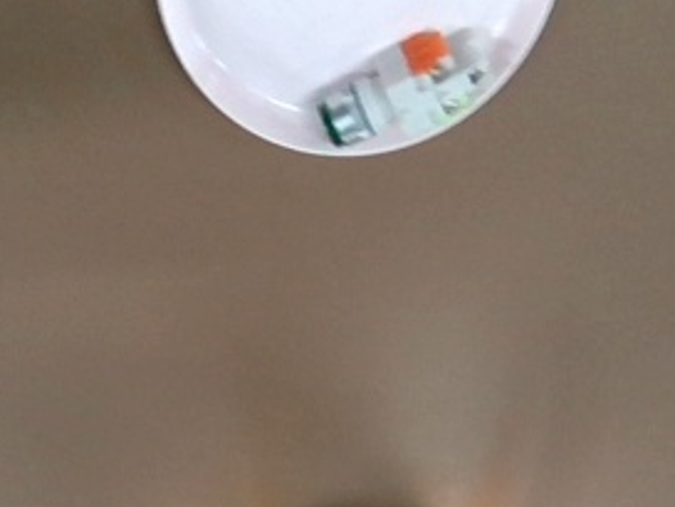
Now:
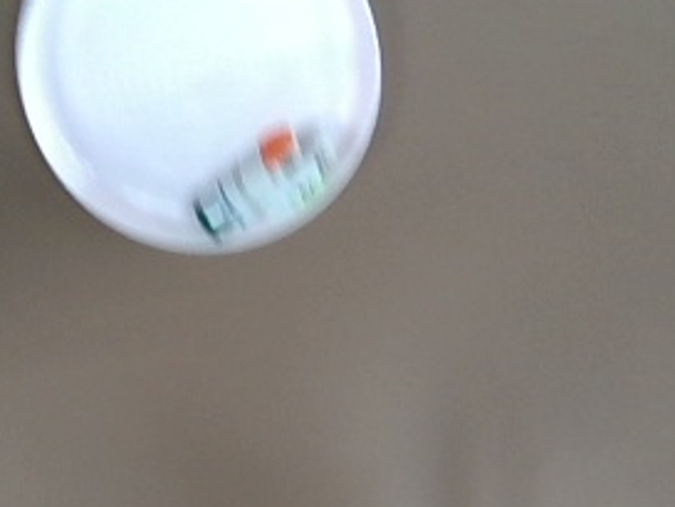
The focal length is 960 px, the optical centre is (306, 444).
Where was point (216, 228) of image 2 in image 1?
[340, 129]
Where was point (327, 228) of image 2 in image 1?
[449, 147]
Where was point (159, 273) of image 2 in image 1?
[257, 173]
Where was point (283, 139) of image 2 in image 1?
[432, 41]
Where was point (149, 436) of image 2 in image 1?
[207, 349]
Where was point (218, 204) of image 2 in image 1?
[347, 103]
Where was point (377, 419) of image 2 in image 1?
[449, 356]
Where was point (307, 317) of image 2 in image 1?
[404, 241]
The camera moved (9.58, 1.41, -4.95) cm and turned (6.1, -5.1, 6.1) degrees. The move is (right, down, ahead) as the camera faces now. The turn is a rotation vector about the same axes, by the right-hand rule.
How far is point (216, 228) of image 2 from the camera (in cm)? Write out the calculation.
Match in image 1: (340, 129)
Lens distortion: small
Without the rotation = (340, 129) rotated by (-6.1, 5.1, -6.1) degrees = (396, 231)
Shift in x = 396 - 216 = 180 px
Pixels from centre = 396 - 306 = 90 px
Depth = (focal length * move right - pixels from centre * move ahead) / shift = (960 * 9.58 - 90 * (-4.95)) / 180 = (9196.8 - (-445.5)) / 180 = 9642.3 / 180 = 53.6 cm
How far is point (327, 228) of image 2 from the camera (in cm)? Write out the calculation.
Match in image 1: (449, 147)
Lens distortion: small
Without the rotation = (449, 147) rotated by (-6.1, 5.1, -6.1) degrees = (506, 234)
Shift in x = 506 - 327 = 179 px
Pixels from centre = 506 - 306 = 200 px
Depth = (focal length * move right - pixels from centre * move ahead) / shift = (960 * 9.58 - 200 * (-4.95)) / 179 = (9196.8 - (-990)) / 179 = 10186.8 / 179 = 56.9 cm
